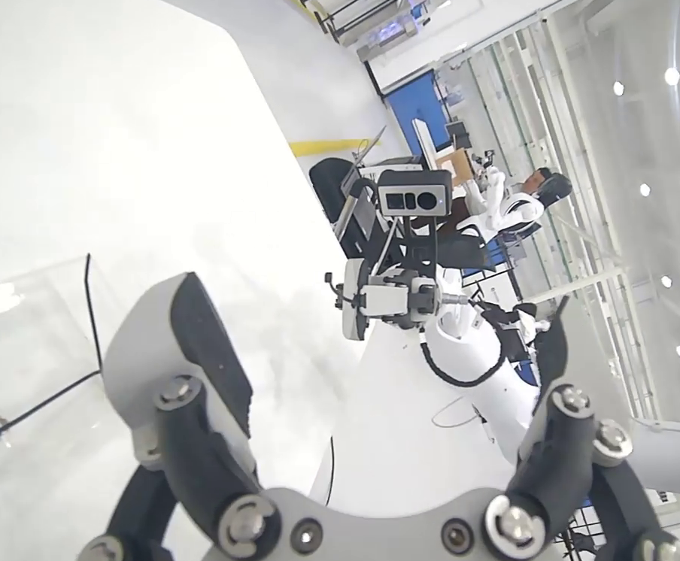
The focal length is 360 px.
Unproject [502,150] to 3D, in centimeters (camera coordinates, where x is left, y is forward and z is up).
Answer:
(-254.4, 540.4, 205.5)

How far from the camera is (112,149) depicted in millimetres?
338

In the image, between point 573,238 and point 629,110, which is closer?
point 629,110

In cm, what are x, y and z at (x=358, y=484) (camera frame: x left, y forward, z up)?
(-8.7, 171.2, -99.0)

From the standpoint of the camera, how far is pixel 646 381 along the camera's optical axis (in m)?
5.173

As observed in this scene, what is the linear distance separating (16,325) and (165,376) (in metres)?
0.210

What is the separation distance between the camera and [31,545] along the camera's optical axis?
0.192 m

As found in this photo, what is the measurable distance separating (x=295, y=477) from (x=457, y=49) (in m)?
5.147

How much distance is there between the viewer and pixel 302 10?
11.729 ft

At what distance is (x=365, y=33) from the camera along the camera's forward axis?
4656mm

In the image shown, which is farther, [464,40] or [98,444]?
[464,40]

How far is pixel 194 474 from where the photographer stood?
0.072 meters

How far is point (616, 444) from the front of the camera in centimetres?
7.1

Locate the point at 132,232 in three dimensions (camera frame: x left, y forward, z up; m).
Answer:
(0.178, 0.325, 0.041)

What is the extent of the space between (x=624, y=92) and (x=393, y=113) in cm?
319.4

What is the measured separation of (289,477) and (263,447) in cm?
4.9

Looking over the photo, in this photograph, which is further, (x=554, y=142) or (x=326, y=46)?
(x=554, y=142)

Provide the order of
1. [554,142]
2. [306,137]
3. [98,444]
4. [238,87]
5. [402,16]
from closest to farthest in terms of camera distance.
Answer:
[98,444], [238,87], [306,137], [402,16], [554,142]

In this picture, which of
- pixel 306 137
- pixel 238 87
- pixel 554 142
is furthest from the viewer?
pixel 554 142

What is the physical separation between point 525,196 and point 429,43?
10.118 ft

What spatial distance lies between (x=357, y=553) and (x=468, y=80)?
6350 mm

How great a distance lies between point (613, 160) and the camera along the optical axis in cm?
459.6

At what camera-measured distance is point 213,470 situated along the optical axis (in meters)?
0.072
